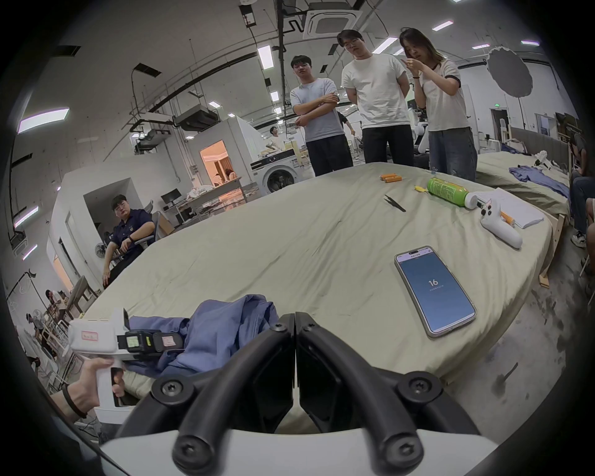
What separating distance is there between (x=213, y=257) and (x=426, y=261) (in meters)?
0.569

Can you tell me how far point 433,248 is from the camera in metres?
0.253

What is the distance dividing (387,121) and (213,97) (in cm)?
891.8

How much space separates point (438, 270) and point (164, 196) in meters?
6.969

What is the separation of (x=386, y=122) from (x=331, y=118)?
0.490m

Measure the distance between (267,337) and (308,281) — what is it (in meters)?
0.235

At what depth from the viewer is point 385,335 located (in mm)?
174

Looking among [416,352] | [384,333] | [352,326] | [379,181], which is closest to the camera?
[416,352]

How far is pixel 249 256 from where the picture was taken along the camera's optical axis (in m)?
0.459

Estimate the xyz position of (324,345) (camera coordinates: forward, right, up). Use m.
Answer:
(0.070, 0.012, -0.048)

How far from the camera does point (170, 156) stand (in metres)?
5.261

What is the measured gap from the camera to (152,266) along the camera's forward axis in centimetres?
69.9

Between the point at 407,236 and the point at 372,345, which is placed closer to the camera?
the point at 372,345

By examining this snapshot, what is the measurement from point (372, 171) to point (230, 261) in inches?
32.84

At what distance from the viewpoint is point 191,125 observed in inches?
181.70

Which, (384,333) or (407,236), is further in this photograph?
(407,236)

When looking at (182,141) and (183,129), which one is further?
(182,141)

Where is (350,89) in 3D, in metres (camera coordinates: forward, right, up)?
(1.115, 0.457, 1.279)

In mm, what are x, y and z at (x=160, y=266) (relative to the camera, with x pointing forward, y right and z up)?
(650, -632, -127)

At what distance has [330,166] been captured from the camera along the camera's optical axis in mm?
1579

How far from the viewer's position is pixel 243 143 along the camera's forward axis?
19.923 ft

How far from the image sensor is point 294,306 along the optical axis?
0.266 meters

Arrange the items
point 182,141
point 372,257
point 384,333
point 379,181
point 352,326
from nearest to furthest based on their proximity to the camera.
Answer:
point 384,333 → point 352,326 → point 372,257 → point 379,181 → point 182,141
